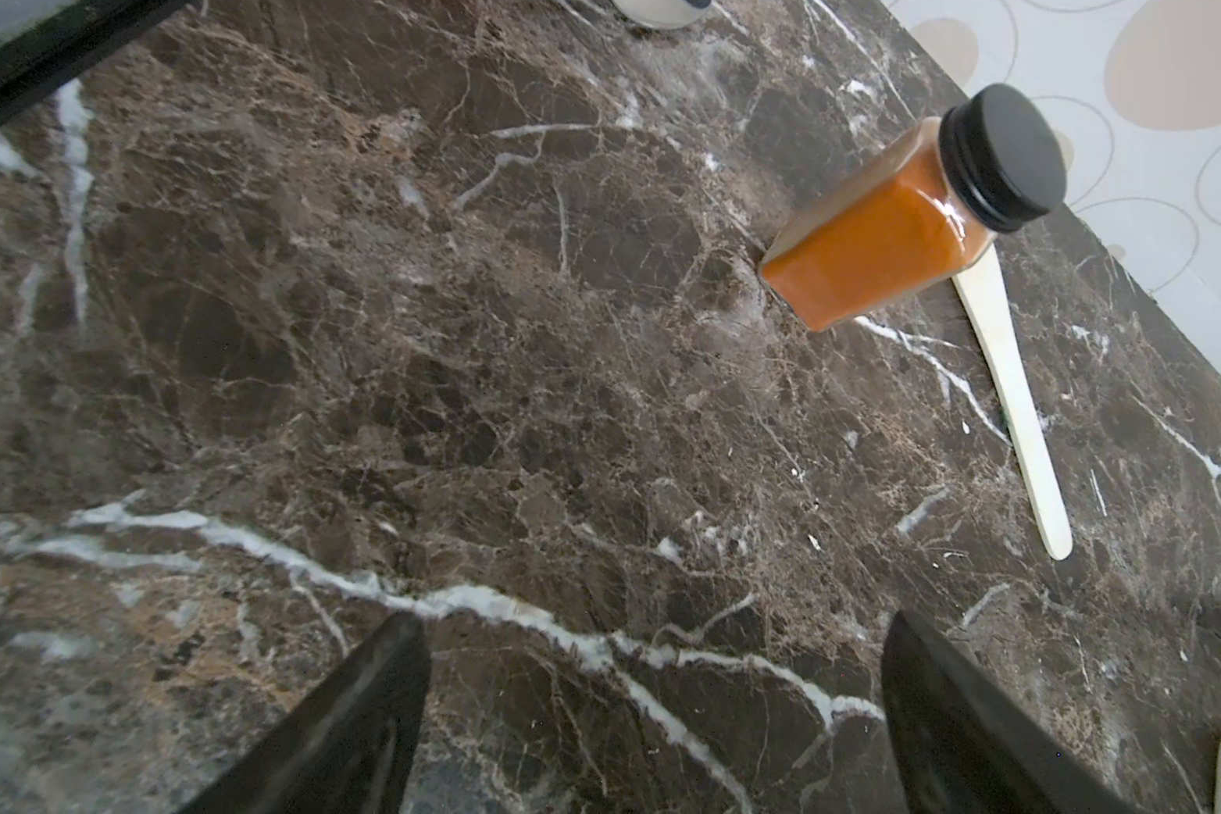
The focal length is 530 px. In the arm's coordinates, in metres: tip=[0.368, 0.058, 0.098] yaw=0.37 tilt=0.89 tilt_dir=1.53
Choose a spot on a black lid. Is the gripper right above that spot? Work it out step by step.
Black lid: at (999, 148)
Going straight down, the gripper lands at: (532, 591)
Gap right in the picture ≈ 0.104 m
Gap up in the picture ≈ 0.118 m
Picture right, in the arm's axes = (cos(yaw), sin(yaw)) = (cos(0.37), sin(0.37)) = (0.932, 0.362)
Picture up, in the arm's axes = (-sin(yaw), cos(yaw)) = (-0.362, 0.932)
Move = gap right * picture right + gap up * picture up = 0.104 * (0.932, 0.362) + 0.118 * (-0.362, 0.932) = (0.054, 0.148) m
New position = tip + move = (0.368, 0.058) + (0.054, 0.148) = (0.422, 0.206) m
Length of the move = sqrt(0.054^2 + 0.148^2) = 0.158 m
Lined up (within 0.02 m)? 0.158 >= 0.02, so no
